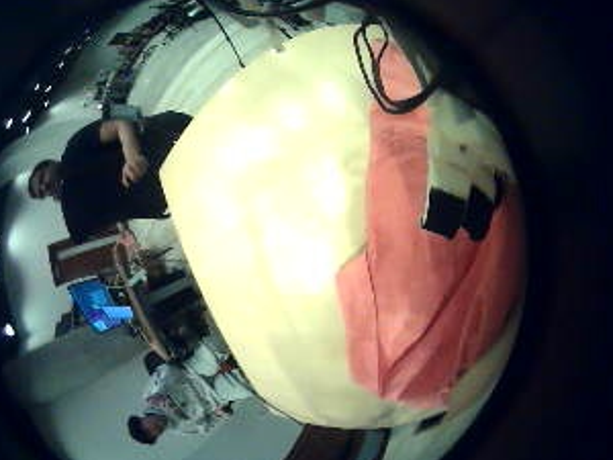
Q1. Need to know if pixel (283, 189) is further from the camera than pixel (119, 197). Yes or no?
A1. No.

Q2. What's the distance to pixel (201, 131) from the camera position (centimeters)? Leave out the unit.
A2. 18.8

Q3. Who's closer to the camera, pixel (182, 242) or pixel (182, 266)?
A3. pixel (182, 242)

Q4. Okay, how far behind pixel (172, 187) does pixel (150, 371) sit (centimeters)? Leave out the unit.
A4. 25.1

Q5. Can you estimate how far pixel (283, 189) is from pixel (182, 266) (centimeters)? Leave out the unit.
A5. 187.3

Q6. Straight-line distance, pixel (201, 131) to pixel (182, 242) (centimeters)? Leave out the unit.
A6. 21.6

